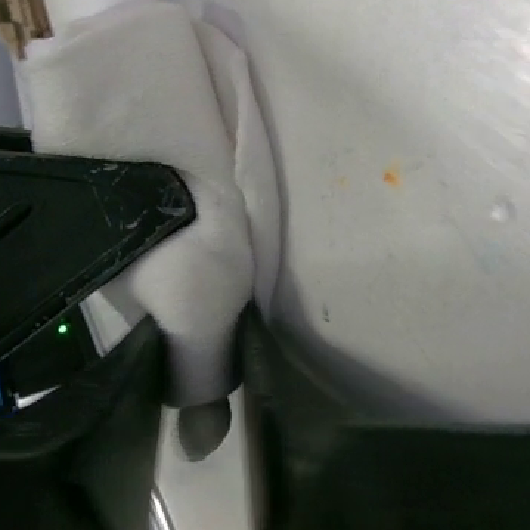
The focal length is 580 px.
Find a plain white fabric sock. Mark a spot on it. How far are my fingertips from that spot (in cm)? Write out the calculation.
Where the fingertips would meet: pixel (205, 321), depth ≈ 14.9 cm
Plain white fabric sock: pixel (136, 83), depth ≈ 12.5 cm
Ahead = object depth − fingertip depth = 12.5 − 14.9 = -2.4 cm
Right of the fingertips ≈ -1.4 cm
Down from the fingertips ≈ -5.4 cm
Distance = √(ahead² + right² + down²) = √((-2.4)² + (-1.4)² + (-5.4)²) = 6.1 cm
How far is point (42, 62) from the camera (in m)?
0.122
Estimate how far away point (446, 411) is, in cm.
9.4
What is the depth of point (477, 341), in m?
0.084
